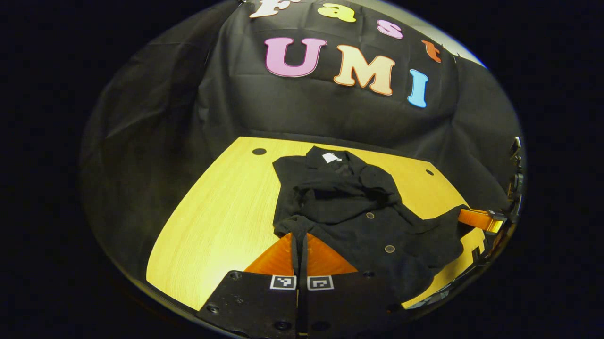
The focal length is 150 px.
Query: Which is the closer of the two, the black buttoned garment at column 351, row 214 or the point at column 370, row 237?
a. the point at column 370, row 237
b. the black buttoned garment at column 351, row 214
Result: a
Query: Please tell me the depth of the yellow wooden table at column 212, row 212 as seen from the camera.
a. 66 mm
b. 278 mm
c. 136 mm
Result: b
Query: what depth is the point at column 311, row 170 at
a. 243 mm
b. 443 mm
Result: b
